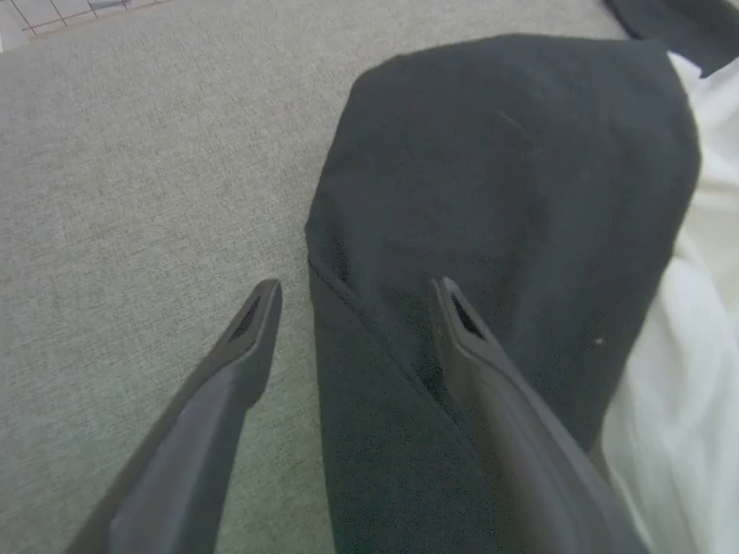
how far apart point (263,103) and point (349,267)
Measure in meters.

About 0.096 meters

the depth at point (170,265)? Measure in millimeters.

About 136 millimeters

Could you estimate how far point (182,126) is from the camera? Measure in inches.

About 6.3 inches

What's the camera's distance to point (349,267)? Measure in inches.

About 5.2 inches

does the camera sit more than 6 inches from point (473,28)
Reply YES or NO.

YES

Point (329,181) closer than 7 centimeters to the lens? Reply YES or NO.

NO

